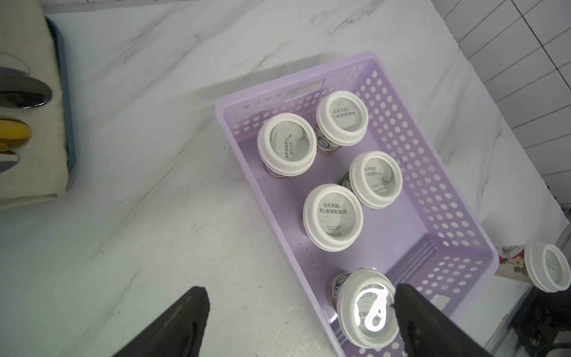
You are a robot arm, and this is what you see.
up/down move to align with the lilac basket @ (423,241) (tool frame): down 6 inches
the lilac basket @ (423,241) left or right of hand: right
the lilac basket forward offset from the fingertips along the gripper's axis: 8 inches
